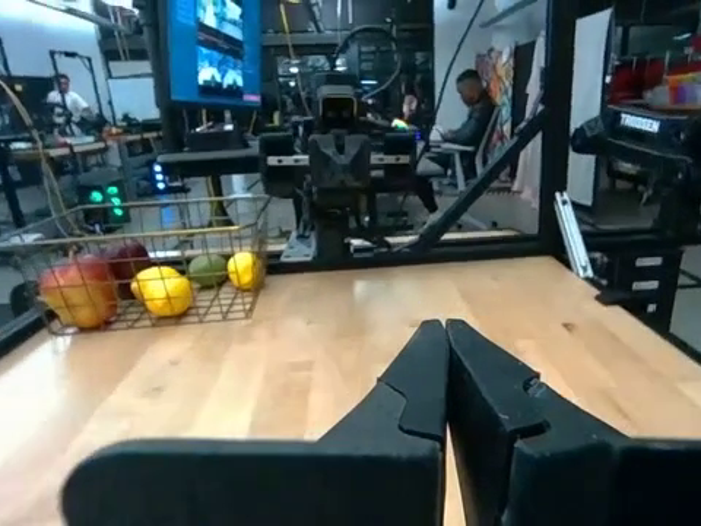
1. Do you know how wide the lemon near [161, 287] is, in m?
about 0.077 m
2. Between the lemon near [161, 287] and the green fruit, which is nearer the lens?
the lemon
